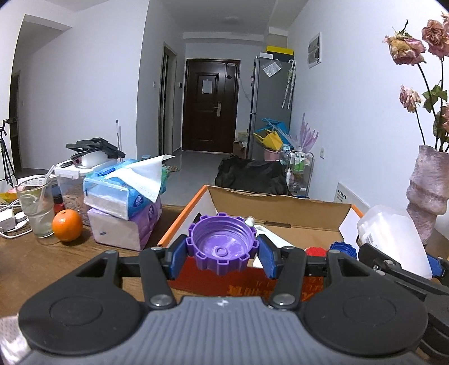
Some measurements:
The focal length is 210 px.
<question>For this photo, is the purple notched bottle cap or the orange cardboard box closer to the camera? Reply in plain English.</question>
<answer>The purple notched bottle cap is in front.</answer>
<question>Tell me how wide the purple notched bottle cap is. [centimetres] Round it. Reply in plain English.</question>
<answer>Probably around 5 cm.</answer>
